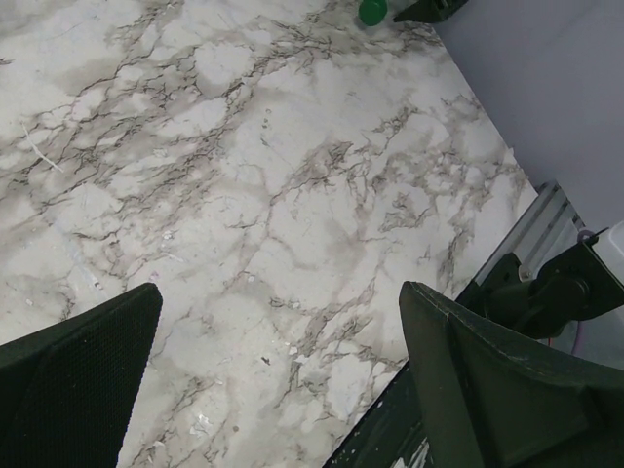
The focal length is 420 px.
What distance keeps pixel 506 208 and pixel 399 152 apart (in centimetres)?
20.0

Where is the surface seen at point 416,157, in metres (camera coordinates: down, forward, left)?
(-0.092, 0.515, -0.126)

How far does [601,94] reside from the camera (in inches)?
23.02

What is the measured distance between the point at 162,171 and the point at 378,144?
252 millimetres

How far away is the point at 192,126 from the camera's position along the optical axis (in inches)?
14.03

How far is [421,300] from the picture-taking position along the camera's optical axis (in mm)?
128

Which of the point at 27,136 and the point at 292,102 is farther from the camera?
the point at 292,102

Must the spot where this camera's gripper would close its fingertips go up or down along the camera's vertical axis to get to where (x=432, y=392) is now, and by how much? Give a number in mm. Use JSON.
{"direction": "down", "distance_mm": 24}

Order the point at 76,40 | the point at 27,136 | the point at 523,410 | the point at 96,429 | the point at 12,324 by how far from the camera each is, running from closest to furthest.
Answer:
the point at 523,410 < the point at 96,429 < the point at 12,324 < the point at 27,136 < the point at 76,40

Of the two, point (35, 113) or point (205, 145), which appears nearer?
point (35, 113)

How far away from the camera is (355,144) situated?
462 millimetres

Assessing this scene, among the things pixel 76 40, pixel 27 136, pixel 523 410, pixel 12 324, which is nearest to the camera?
pixel 523 410

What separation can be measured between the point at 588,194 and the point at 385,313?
17.91 inches

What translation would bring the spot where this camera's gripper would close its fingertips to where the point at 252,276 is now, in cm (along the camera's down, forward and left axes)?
(1.4, 19.5, 3.7)

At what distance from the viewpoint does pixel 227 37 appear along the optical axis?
0.410m

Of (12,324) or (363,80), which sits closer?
(12,324)

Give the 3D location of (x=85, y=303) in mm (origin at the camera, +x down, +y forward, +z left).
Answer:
(46, 270, 148)

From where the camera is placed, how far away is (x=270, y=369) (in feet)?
1.071

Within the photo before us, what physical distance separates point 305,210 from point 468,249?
231mm

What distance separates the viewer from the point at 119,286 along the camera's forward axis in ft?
0.935

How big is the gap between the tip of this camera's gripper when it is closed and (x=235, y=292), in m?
0.191

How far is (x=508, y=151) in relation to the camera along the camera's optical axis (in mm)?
646

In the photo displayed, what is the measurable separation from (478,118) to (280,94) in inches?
13.52

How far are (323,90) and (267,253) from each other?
207 millimetres

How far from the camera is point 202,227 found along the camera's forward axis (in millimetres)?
332

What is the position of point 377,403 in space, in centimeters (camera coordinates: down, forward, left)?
(15.0, 37.5, -5.8)

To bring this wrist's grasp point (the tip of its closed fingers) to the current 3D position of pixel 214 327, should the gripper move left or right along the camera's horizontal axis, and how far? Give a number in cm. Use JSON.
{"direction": "left", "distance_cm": 6.2}
